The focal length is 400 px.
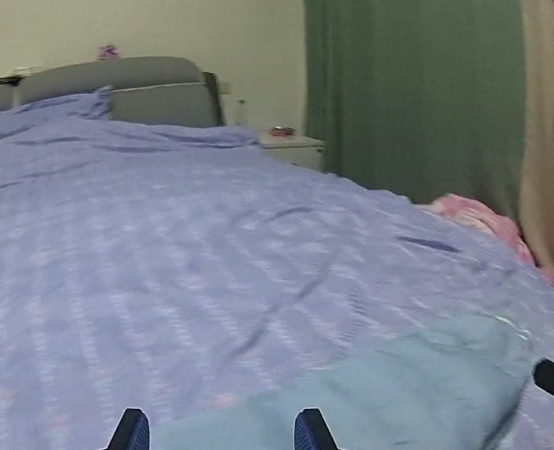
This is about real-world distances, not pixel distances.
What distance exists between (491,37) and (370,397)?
135.3 centimetres

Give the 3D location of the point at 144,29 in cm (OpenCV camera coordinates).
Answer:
(-59.6, -100.2, 172.9)

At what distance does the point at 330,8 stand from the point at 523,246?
1384mm

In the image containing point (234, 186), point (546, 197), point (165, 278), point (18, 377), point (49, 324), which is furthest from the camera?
point (546, 197)

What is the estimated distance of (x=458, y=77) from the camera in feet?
4.217

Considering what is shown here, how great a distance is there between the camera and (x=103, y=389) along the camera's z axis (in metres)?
0.292

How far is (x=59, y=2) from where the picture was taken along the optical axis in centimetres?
148.5

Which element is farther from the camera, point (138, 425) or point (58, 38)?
point (58, 38)

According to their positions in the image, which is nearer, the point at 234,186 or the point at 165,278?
the point at 165,278

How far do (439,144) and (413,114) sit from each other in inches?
6.77

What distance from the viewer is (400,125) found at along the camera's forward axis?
1.569 m

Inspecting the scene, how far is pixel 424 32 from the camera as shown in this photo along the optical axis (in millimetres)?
1364

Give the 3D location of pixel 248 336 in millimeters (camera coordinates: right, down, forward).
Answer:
(-27, 109, 378)

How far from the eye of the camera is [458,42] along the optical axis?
1244mm

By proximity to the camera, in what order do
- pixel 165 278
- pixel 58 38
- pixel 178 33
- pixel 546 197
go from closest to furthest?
pixel 165 278 < pixel 546 197 < pixel 58 38 < pixel 178 33

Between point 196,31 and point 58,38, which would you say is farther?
point 196,31

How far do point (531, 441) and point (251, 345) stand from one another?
28.9 centimetres

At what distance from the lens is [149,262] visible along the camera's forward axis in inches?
20.07

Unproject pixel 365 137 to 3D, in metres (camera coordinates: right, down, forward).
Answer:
(0.405, -0.411, 1.762)

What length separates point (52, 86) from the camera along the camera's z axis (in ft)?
4.641

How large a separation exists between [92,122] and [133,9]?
0.798 metres

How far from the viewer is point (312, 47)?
2011mm

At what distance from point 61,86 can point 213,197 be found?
116.2cm
